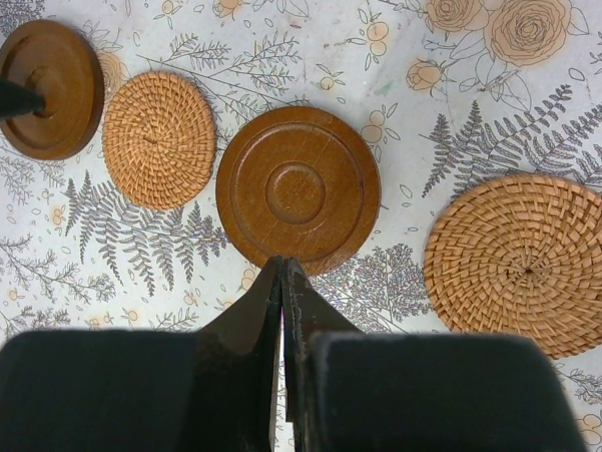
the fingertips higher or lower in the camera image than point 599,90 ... lower
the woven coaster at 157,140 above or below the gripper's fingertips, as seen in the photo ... above
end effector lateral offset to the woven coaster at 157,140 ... left by 92 mm
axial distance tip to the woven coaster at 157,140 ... 143 mm
